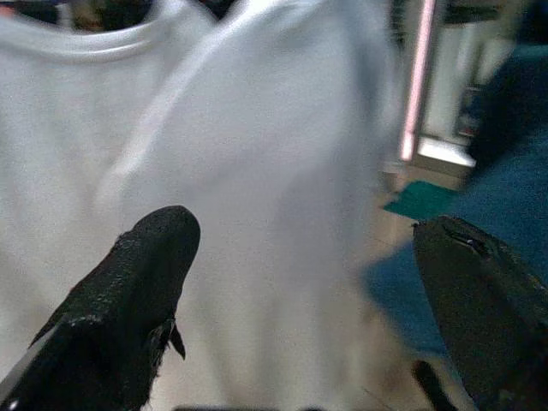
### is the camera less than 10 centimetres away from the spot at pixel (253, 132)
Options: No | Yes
No

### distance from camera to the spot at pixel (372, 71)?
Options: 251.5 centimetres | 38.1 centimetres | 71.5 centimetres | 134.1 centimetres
38.1 centimetres

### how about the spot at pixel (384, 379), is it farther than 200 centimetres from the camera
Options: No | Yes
No

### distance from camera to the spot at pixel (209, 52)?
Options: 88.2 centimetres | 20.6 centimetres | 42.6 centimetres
20.6 centimetres

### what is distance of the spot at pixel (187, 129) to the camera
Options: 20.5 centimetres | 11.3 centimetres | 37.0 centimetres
20.5 centimetres

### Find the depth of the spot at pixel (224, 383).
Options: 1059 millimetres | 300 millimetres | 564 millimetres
300 millimetres

